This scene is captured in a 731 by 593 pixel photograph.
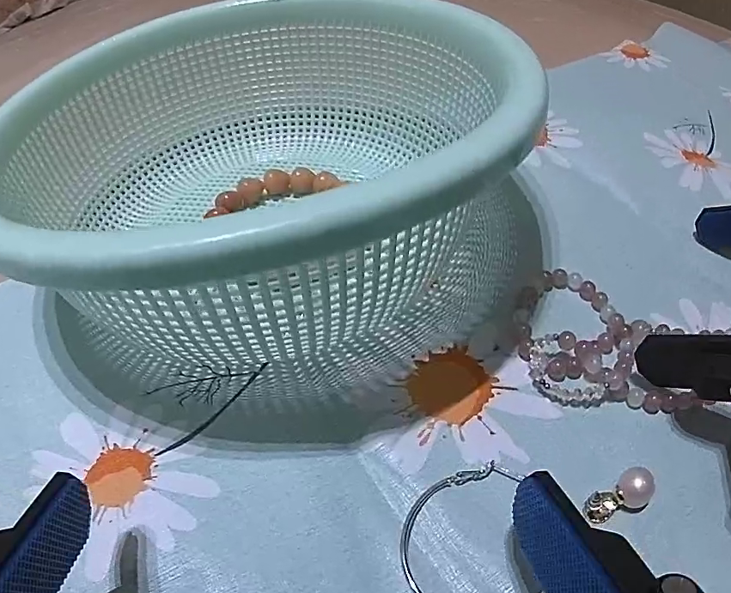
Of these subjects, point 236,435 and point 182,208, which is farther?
point 182,208

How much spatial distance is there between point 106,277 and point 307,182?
138 millimetres

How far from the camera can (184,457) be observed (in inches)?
5.59

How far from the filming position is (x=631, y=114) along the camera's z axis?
0.271m

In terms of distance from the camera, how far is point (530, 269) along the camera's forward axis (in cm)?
19.4

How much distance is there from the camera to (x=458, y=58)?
0.197 meters

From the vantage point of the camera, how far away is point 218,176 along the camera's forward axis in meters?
0.248

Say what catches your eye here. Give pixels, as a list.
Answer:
- green mesh basket (247, 251)

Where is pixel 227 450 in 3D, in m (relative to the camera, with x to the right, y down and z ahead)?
(-0.039, 0.044, 0.144)

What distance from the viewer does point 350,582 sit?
0.384 feet

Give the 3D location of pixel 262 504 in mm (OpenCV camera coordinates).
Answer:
(-27, 56, 133)

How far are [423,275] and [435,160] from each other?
2.04 inches

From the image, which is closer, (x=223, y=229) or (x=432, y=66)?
(x=223, y=229)

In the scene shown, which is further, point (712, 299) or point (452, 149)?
point (712, 299)

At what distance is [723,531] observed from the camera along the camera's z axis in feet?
0.378

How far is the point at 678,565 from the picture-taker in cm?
11.1

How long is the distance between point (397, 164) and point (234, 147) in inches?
3.36

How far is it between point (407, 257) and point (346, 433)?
0.176ft
